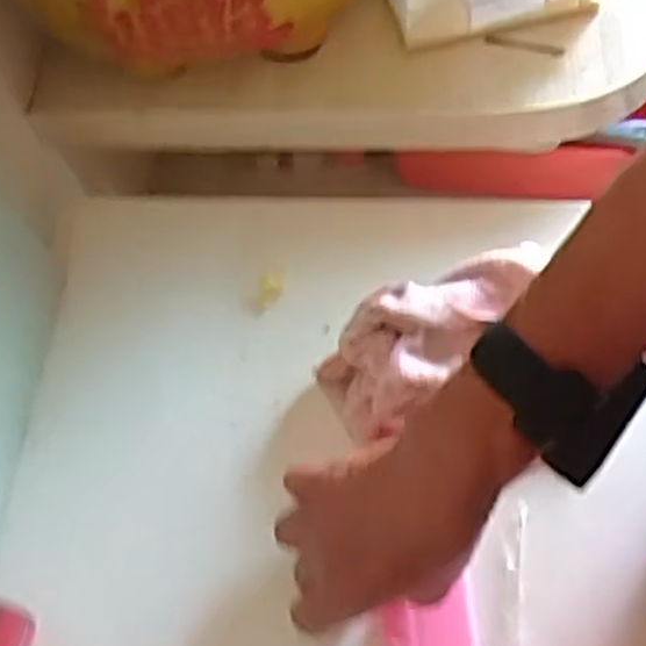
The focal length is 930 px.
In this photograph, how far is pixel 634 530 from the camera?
0.508 metres

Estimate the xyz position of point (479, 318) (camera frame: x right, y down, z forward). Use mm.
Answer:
(90, -2, 524)

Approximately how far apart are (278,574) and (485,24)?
368 mm

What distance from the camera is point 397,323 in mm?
532

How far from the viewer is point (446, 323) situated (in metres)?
0.524

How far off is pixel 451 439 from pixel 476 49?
1.006ft

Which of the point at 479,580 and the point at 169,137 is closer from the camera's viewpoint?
the point at 479,580

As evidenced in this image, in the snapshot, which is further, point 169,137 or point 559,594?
point 169,137

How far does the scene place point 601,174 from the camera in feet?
2.202

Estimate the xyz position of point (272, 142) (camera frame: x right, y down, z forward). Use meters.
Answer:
(-0.033, -0.124, 0.632)

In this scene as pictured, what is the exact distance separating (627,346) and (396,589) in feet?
0.511

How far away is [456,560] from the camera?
432 mm

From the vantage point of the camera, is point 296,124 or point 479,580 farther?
point 296,124

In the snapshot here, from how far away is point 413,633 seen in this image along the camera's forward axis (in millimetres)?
502

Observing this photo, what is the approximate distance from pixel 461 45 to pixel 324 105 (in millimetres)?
103

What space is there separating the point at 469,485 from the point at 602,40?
0.345m

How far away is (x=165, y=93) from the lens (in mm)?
609

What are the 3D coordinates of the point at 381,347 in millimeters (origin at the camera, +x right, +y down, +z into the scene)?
(35, 14, 537)

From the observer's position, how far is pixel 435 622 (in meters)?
0.503

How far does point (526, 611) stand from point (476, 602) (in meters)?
0.027

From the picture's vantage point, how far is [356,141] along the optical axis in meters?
0.624
